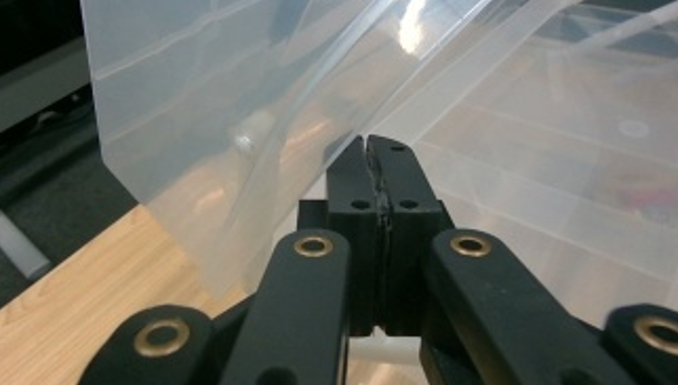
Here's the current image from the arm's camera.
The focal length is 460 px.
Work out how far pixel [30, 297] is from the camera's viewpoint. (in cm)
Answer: 36.5 centimeters.
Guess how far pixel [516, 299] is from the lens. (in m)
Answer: 0.064 meters.
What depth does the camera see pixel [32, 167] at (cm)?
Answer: 164.6 centimeters.
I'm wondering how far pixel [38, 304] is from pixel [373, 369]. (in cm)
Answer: 27.1 centimeters.
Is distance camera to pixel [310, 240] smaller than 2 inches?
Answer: No.
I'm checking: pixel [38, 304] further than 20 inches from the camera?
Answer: No.
